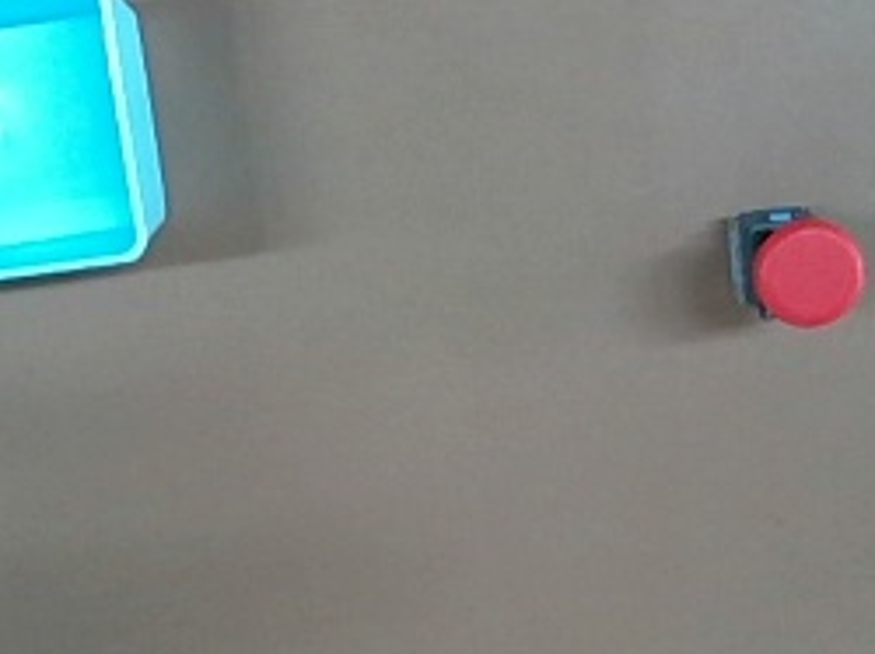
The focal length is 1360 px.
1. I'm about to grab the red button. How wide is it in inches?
~1.5 in
